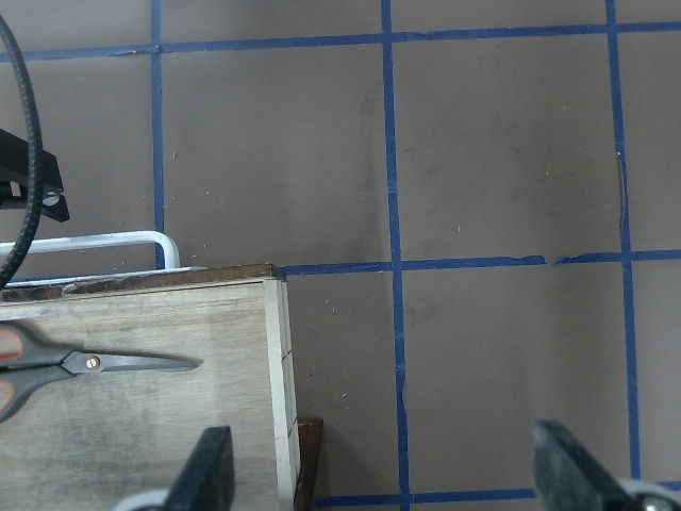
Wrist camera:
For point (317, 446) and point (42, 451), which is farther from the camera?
point (317, 446)
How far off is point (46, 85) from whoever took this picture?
20.2 inches
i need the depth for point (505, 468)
19.9 inches
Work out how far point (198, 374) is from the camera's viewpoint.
14.0 inches
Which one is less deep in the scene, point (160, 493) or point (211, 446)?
point (211, 446)
